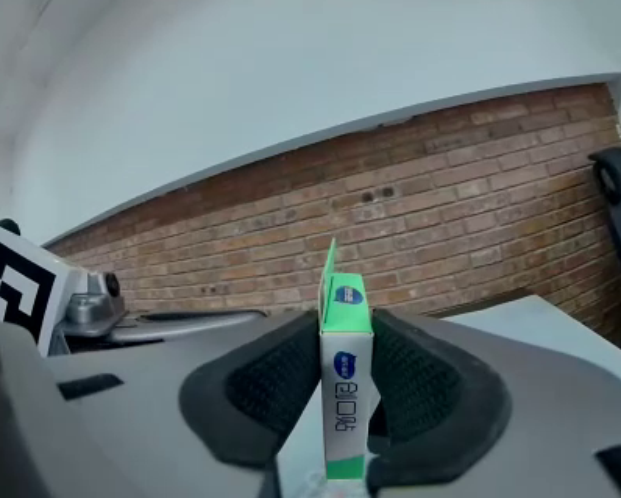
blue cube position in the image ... Blue cube not found
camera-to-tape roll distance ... No tape roll in this image
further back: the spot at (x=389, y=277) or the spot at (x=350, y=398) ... The spot at (x=389, y=277)
